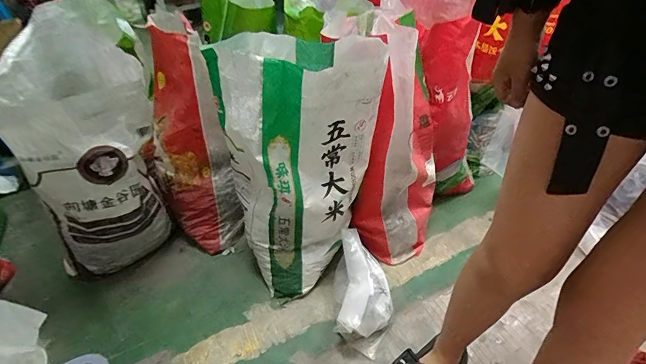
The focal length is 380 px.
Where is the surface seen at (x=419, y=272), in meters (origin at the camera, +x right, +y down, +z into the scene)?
(0.262, 0.246, 1.021)

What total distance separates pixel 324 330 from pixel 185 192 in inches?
20.81

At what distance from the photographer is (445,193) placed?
47.73 inches

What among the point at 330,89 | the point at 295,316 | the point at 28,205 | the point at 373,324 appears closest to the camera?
the point at 330,89

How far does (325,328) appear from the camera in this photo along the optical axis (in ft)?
3.01

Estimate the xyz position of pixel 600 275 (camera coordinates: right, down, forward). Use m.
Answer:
(0.328, 0.111, 0.444)

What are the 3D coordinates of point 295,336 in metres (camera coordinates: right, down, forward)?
(-0.067, 0.372, 0.908)

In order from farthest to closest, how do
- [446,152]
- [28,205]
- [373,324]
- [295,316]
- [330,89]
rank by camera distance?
1. [28,205]
2. [446,152]
3. [295,316]
4. [373,324]
5. [330,89]

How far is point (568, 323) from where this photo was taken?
480 mm

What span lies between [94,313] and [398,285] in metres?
0.79

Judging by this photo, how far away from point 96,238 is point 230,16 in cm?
70.9

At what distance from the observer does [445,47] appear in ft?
2.85

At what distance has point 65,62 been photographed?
88.7 cm

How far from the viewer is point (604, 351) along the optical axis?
43.9cm

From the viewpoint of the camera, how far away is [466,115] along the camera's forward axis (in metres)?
1.04

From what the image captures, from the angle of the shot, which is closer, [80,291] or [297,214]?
[297,214]

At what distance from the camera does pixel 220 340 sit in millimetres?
909

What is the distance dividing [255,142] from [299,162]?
10.5cm

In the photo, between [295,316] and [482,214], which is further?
[482,214]

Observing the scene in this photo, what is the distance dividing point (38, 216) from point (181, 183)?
0.67 metres

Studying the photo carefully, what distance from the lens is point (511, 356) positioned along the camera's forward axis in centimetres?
83.6

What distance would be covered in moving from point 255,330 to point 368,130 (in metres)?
0.56
